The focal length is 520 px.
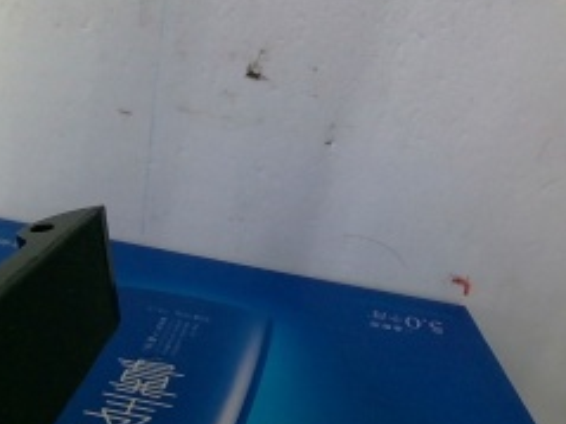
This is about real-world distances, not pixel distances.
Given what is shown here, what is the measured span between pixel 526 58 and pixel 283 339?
6.02 inches

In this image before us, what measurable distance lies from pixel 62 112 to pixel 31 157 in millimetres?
25

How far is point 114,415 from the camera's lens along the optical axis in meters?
0.13

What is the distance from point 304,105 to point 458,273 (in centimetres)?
10.6

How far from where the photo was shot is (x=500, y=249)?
234 mm

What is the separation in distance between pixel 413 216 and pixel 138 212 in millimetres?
124

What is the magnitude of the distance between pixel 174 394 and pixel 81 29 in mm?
153

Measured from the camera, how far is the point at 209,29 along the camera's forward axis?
212 millimetres

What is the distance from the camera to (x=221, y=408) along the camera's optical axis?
14.2 centimetres

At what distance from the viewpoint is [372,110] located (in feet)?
0.72

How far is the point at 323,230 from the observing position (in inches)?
9.23

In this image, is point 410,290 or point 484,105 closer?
point 484,105

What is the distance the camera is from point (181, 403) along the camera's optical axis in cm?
14.0

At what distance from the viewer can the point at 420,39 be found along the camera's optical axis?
0.21 meters

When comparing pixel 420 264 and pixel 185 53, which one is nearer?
pixel 185 53

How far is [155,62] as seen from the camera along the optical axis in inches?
8.54

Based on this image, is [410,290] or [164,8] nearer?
[164,8]

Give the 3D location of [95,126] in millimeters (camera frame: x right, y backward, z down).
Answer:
(-80, -225, -37)

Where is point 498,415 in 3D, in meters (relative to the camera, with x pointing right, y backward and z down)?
(0.070, -0.161, 0.066)

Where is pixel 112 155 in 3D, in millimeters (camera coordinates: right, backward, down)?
(-74, -228, -25)

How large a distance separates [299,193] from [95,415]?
0.419ft
